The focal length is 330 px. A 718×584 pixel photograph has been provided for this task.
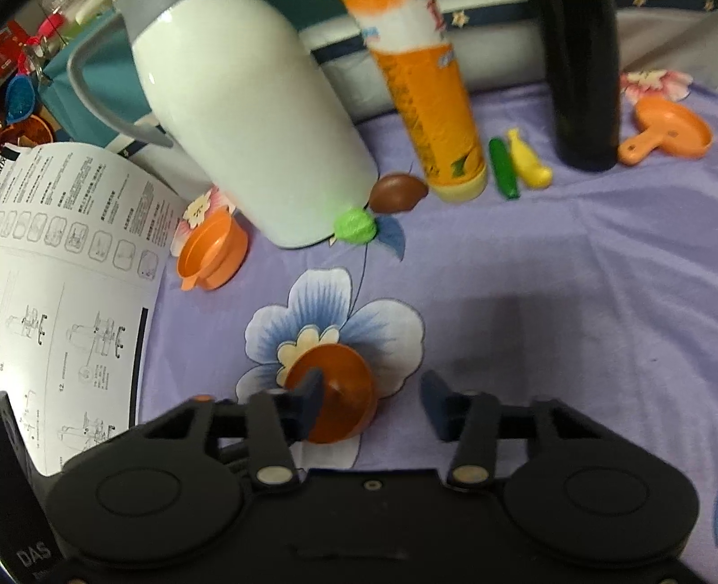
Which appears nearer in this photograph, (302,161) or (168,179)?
(302,161)

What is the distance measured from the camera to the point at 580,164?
226 mm

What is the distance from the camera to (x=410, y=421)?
20.3cm

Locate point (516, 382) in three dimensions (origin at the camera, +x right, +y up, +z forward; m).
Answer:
(0.089, -0.053, 0.187)

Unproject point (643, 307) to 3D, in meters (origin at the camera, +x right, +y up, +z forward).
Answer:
(0.180, -0.007, 0.166)

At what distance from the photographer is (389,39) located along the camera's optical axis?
0.152 metres

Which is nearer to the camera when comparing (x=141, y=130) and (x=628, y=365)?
(x=628, y=365)

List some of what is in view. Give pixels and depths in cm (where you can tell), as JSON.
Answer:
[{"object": "orange handled plate", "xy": [668, 130]}, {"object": "white jug", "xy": [251, 121], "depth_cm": 21.0}, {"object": "printed leaflet", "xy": [67, 269]}, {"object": "black bottle", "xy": [583, 81], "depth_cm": 16.4}, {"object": "orange-yellow bottle", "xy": [430, 103], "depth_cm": 18.9}, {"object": "lighter orange bowl", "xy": [210, 251]}]

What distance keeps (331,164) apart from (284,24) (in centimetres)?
13.0

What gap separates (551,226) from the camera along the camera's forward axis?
0.221 metres

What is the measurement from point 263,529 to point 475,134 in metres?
0.259

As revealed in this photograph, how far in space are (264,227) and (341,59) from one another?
0.639 feet

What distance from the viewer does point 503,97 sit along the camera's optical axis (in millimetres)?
297

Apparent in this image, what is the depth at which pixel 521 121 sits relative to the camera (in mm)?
279

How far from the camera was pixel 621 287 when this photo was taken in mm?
179

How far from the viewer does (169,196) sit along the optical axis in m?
0.463

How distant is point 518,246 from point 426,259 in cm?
7.1

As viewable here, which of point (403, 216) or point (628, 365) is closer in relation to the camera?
point (628, 365)
